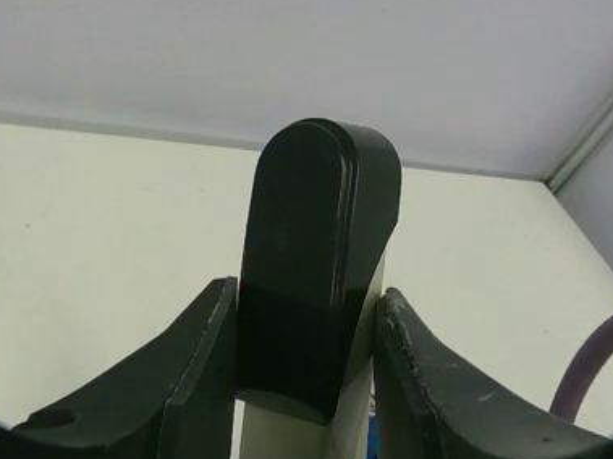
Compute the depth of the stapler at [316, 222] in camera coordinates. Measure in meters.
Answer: 0.128 m
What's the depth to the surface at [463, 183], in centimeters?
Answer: 81.1 cm
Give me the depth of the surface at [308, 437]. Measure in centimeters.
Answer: 13.5 cm
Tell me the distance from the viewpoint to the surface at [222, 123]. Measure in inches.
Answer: 26.6 in
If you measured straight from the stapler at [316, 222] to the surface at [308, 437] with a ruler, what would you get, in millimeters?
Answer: 46 mm
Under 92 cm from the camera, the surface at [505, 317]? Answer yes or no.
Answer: yes
